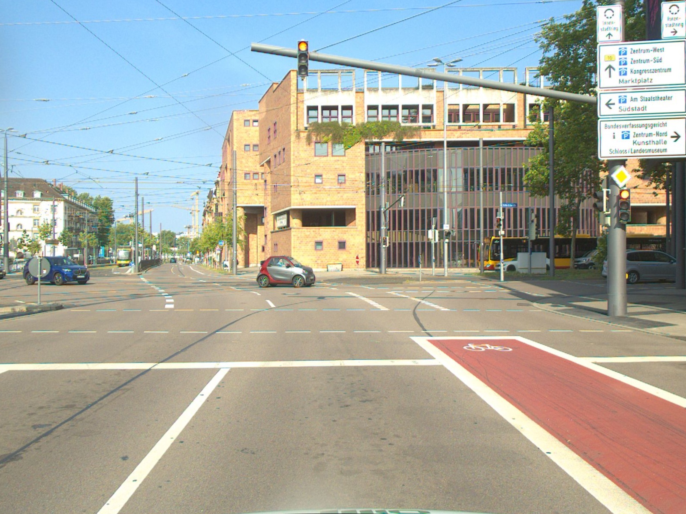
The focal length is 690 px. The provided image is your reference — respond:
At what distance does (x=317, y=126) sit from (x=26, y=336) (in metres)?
61.6

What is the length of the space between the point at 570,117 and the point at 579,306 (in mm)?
19054

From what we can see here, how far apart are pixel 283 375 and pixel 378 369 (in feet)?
4.43

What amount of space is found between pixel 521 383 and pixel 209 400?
146 inches

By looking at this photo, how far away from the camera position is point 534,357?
10.6 m

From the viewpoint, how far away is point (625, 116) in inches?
712

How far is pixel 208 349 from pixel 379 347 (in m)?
2.81

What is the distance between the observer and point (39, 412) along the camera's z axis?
659 cm

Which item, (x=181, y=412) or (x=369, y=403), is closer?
(x=181, y=412)

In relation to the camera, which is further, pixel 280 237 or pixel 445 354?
pixel 280 237

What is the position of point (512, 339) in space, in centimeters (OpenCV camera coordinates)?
(314, 145, 1288)

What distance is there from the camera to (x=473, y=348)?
11.5m

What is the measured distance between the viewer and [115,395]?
24.1ft

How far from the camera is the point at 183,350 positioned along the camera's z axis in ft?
36.4

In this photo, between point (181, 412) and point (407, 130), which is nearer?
point (181, 412)

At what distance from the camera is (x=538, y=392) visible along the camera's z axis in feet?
25.3

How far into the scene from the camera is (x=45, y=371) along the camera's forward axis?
8.87m

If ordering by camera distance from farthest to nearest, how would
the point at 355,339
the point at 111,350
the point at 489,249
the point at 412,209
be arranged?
the point at 412,209
the point at 489,249
the point at 355,339
the point at 111,350

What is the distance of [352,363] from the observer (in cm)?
979

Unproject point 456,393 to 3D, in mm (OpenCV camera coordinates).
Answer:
(1261, 1456, 7732)

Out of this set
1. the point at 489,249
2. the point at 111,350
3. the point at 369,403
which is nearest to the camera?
the point at 369,403

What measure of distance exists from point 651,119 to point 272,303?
475 inches

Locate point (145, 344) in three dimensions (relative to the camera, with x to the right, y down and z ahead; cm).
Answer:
(-333, 141, 1169)
